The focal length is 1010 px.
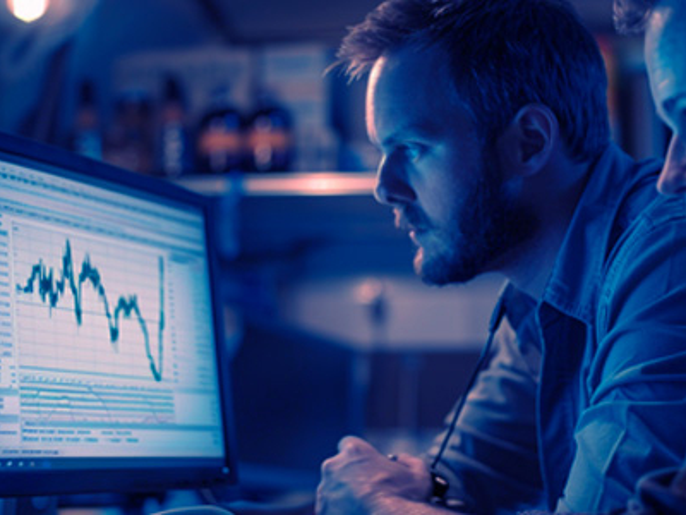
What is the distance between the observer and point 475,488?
3.77 feet

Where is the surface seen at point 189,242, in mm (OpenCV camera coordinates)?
(-154, -15, 1027)

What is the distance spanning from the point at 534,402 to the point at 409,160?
0.32 meters

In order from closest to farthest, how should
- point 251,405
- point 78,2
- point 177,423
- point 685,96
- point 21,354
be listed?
point 685,96
point 21,354
point 177,423
point 251,405
point 78,2

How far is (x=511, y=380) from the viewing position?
3.95ft

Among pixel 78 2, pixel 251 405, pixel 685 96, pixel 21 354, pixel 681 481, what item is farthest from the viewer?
pixel 78 2

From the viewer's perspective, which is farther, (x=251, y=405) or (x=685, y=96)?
(x=251, y=405)

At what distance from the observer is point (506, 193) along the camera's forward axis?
3.56ft

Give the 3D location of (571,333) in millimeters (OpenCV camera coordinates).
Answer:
(231, 77, 1003)

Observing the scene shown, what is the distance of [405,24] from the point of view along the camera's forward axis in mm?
1105

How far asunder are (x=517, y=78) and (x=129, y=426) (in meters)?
0.54

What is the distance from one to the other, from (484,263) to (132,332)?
40cm

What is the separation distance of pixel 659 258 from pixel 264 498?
3.49ft

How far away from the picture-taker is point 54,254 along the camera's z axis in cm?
86

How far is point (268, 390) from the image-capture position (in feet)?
5.53

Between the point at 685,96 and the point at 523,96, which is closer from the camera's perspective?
the point at 685,96

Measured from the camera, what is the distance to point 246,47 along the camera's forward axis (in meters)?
2.64

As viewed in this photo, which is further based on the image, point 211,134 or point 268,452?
point 211,134

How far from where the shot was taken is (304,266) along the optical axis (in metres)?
2.67

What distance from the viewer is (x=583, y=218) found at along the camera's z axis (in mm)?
1002

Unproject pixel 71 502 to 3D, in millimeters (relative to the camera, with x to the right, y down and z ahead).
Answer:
(-341, 307, 1294)

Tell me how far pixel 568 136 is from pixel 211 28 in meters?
1.64

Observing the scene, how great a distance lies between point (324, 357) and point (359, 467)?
981 mm
